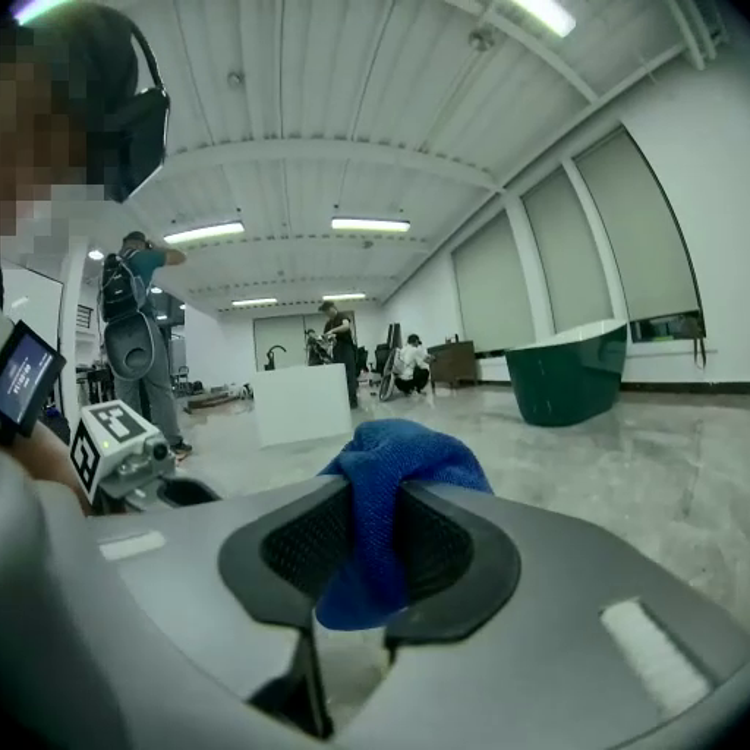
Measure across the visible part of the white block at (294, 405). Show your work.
Real span ≈ 73.2 cm
Opposite edges: (255, 411), (348, 397)
Apparent span = √((348 - 255)² + (411 - 397)²) = 94 px
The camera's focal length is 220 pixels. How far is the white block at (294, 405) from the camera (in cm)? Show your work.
Distance = focal length · real span / apparent span = 220 · 73.2 / 94 = 171.3 cm
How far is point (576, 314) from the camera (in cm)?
195.0
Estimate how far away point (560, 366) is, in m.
1.049
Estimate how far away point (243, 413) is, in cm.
324.6
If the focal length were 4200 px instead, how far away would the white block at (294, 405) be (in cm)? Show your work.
Distance = focal length · real span / apparent span = 4200 · 73.2 / 94 = 3270.6 cm
